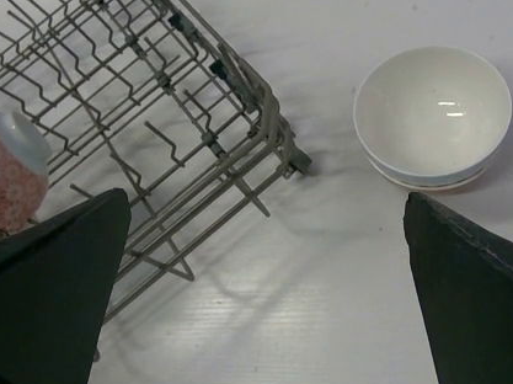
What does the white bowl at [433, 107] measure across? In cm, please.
11.4 cm
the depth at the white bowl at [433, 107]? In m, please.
0.436 m
